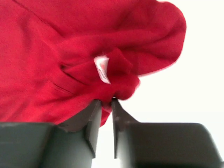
How far into the scene is the cloth at <70, 45>, counting from the camera in m?
0.152
How far into the scene is the surface at <186, 100>, counting from the camera in m?
0.239
How far into the scene is the surface at <72, 89>, counting from the camera in m?
0.171
How far into the scene is the surface at <202, 100>, counting from the camera in m?
0.240
How far into the scene is the surface at <182, 56>, counting from the camera in m?
0.197
How far into the scene is the surface at <162, 45>, counting from the camera in m?
0.147
For this photo, is the surface at <142, 115> or the surface at <108, 100> closer to the camera?
surface at <108, 100>
What's the length of the vector from the cloth at <70, 45> to the surface at <202, 100> in m?
0.235
